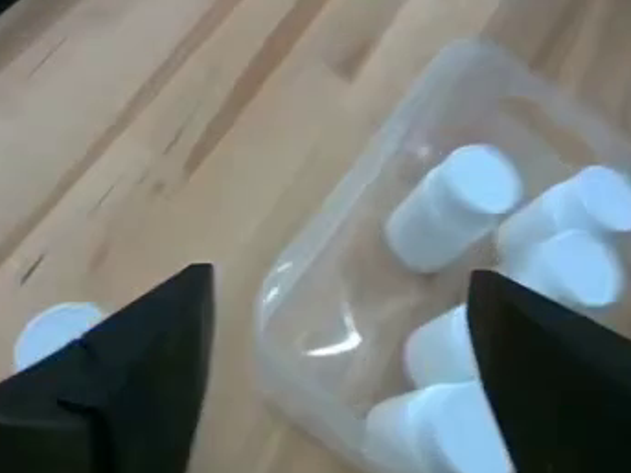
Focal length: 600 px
From the image, the width of the bottle @ (453,207) is estimated at 0.037 m.
From the lens, the bottle @ (453,207) is about 0.266 m away.
